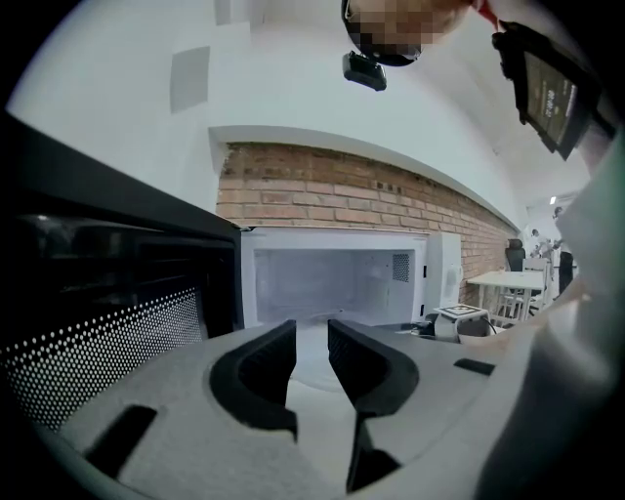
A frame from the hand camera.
From the viewpoint of this photo, the spot at x=431, y=211 is 74.7 cm away.
The spot at x=360, y=125 sits 49.0 cm from the camera.
The spot at x=283, y=247 lies at roughly 19.3 cm from the camera.
In this photo, of the spot at x=435, y=333 and the spot at x=436, y=313, the more distant one is the spot at x=436, y=313.
The scene depth at the spot at x=332, y=242 is 20.7 cm.
The distance from the camera to the spot at x=401, y=177 is 70.6 cm.
The 3D distance between the spot at x=436, y=313 and the spot at x=431, y=211 comes to 86.6 cm.
The real-world distance between the spot at x=332, y=242 and the spot at x=283, y=247 is approximately 6.9 cm.
